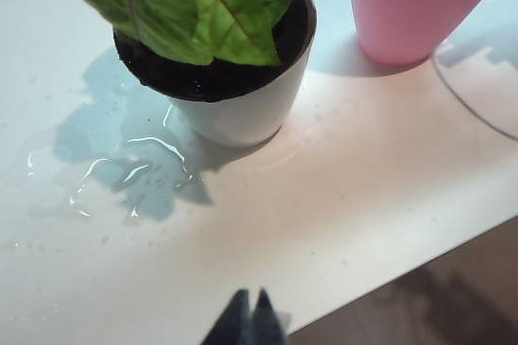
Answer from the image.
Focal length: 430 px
- Forward gap along the tool axis between gripper tips and the plant at column 240, row 94?
- The plant at column 240, row 94 is 18.9 cm ahead.
- Do we move right or left to line up with the plant at column 240, row 94?
- Left!
